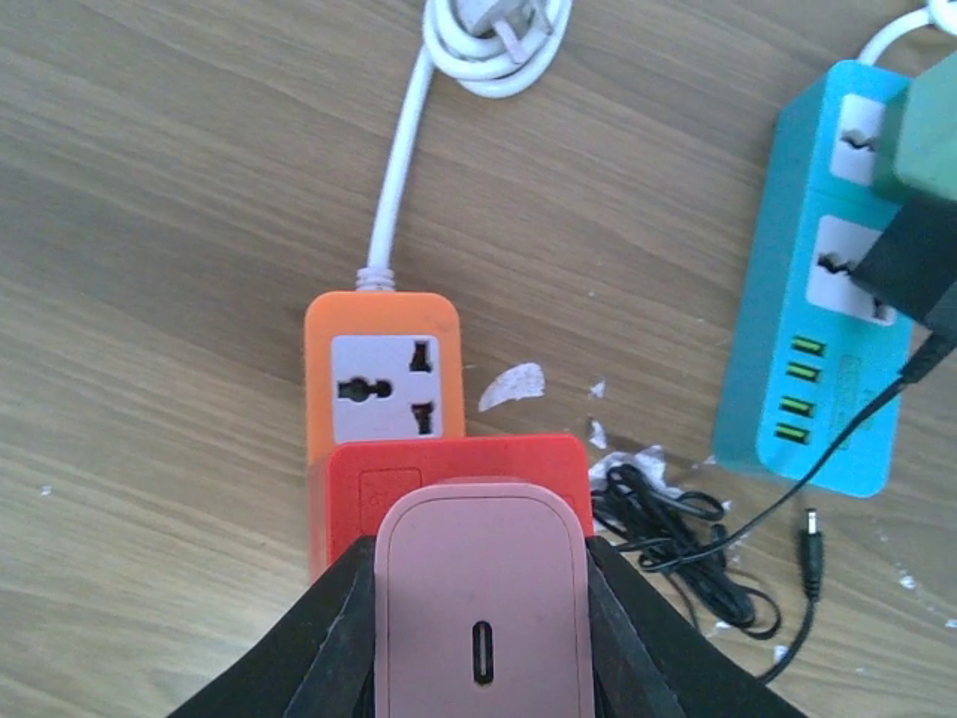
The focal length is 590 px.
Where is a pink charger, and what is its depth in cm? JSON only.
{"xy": [479, 555], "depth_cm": 8.4}
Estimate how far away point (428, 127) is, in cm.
23.0
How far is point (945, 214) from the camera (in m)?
0.172
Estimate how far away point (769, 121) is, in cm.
24.5
